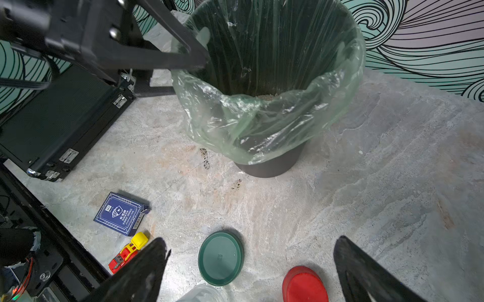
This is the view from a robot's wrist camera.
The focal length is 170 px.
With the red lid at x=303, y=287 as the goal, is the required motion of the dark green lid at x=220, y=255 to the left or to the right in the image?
right
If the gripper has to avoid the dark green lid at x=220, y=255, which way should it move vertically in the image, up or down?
up
